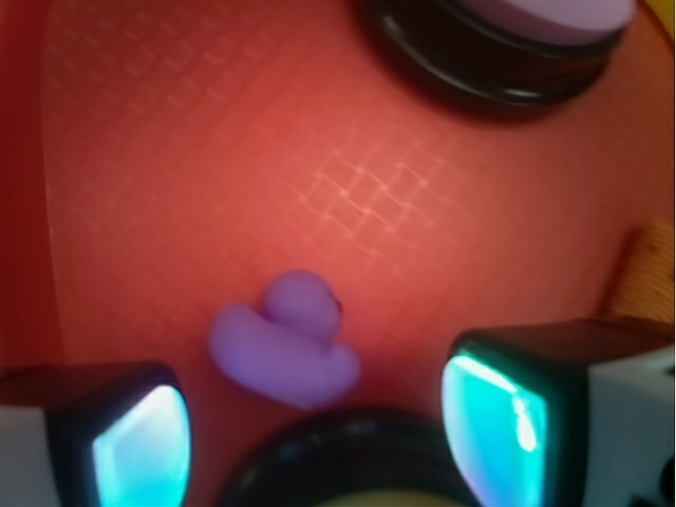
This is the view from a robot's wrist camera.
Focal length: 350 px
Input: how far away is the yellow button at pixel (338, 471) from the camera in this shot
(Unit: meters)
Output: 0.080 m
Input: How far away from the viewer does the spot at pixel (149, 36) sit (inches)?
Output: 4.2 in
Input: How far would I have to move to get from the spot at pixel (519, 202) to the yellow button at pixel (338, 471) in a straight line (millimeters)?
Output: 100 mm
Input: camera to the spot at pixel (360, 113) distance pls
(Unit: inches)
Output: 4.4 in
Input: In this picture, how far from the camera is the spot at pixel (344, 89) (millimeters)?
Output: 112 mm
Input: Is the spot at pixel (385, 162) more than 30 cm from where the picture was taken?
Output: No
